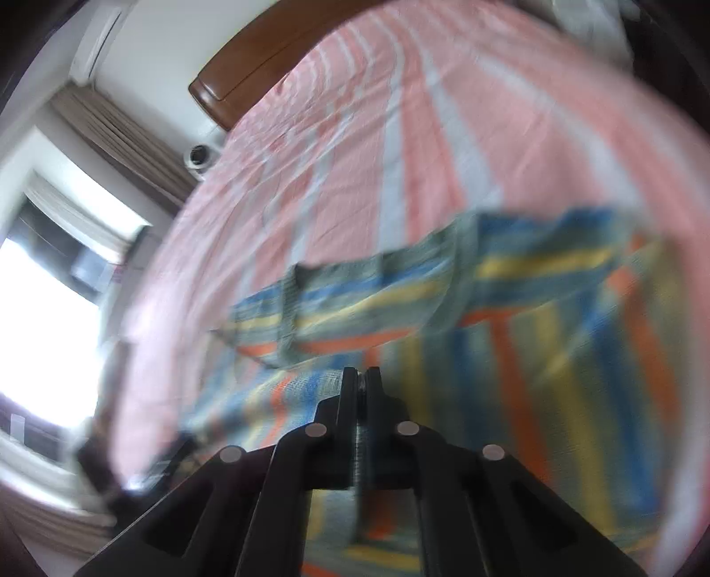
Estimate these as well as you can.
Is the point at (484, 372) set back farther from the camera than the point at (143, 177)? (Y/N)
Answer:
N
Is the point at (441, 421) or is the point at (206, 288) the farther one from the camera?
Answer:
Farther: the point at (206, 288)
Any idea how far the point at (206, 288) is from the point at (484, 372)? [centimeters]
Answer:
Around 39.4 cm.
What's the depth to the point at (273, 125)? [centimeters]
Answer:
The depth is 82.1 cm.
